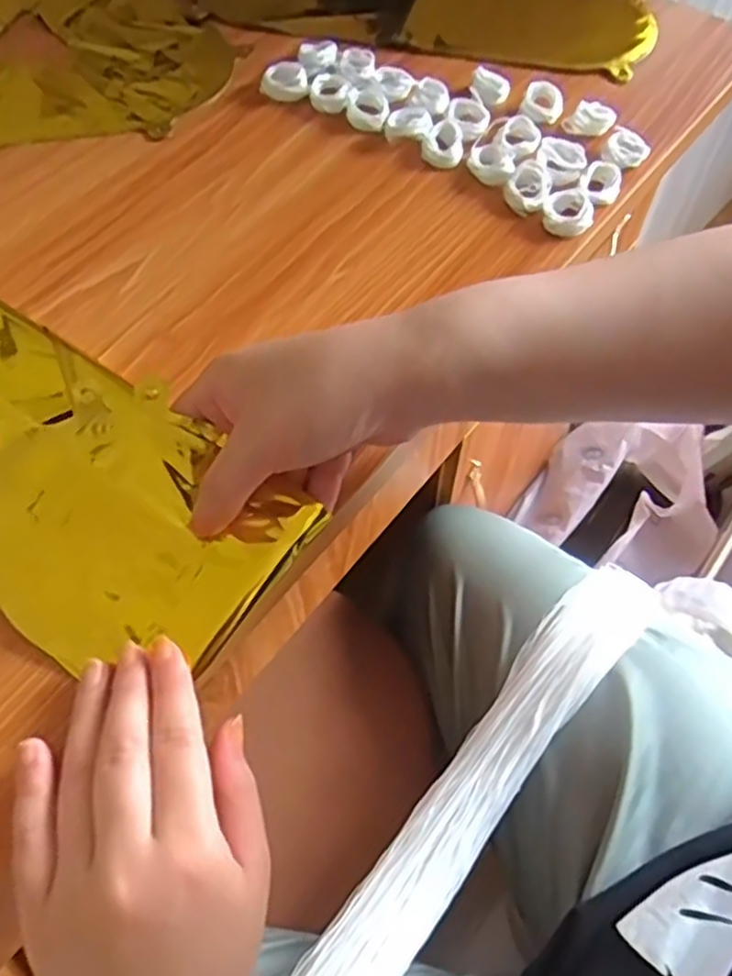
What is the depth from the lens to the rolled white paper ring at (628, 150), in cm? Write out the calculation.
Opposite edges: (607, 139), (645, 160)
Physical size parallel to the image plane ≈ 2.8 cm
Apparent size = sqrt((645 - 607)^2 + (160 - 139)^2) = 43 px
Focal length ≈ 730 px
Distance = focal length * physical size / apparent size = 730 * 2.8 / 43 = 47.5 cm
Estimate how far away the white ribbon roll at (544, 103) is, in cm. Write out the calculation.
Opposite edges: (541, 80), (541, 124)
Physical size parallel to the image plane ≈ 3.0 cm
Apparent size = 124 - 80 = 44 px
Distance = focal length * physical size / apparent size = 730 * 3.0 / 44 = 49.8 cm
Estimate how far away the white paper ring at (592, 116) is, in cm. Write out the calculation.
Opposite edges: (563, 120), (616, 120)
Physical size parallel to the image plane ≈ 3.5 cm
Apparent size = 616 - 563 = 53 px
Distance = focal length * physical size / apparent size = 730 * 3.5 / 53 = 48.2 cm
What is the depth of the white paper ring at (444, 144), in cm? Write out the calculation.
Opposite edges: (444, 118), (444, 169)
Physical size parallel to the image plane ≈ 3.3 cm
Apparent size = 169 - 118 = 51 px
Distance = focal length * physical size / apparent size = 730 * 3.3 / 51 = 47.2 cm
